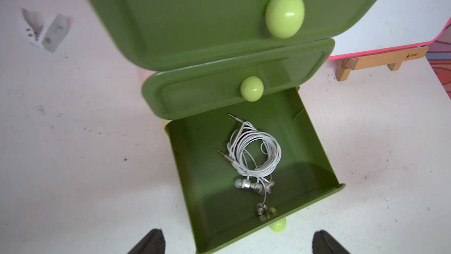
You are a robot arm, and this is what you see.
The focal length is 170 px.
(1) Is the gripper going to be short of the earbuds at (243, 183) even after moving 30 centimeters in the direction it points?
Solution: no
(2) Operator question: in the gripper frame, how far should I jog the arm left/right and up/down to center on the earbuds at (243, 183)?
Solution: right: 0.1 centimeters / down: 7.6 centimeters
